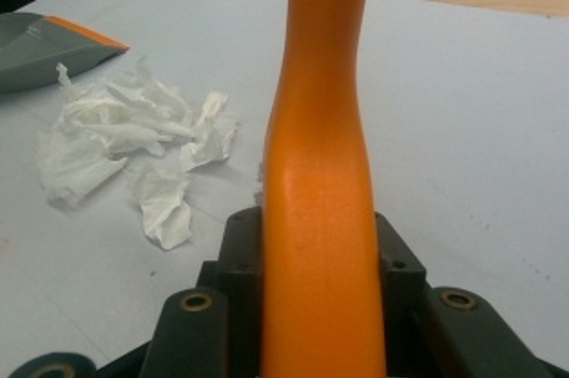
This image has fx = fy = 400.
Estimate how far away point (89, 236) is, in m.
0.241
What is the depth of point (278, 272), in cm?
7.6
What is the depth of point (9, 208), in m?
0.269
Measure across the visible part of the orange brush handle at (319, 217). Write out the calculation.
True size ≈ 2.2 cm
Endpoints: (265, 217), (374, 217)
Size in pixels = 374 − 265 = 109 px
